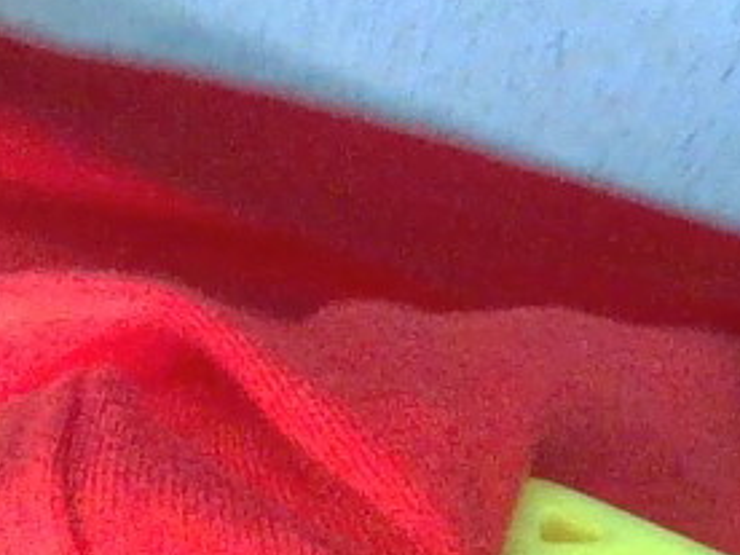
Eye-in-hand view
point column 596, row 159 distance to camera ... 41.3 cm
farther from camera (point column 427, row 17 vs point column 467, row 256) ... point column 427, row 17
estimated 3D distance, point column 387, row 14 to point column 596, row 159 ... 11.8 cm
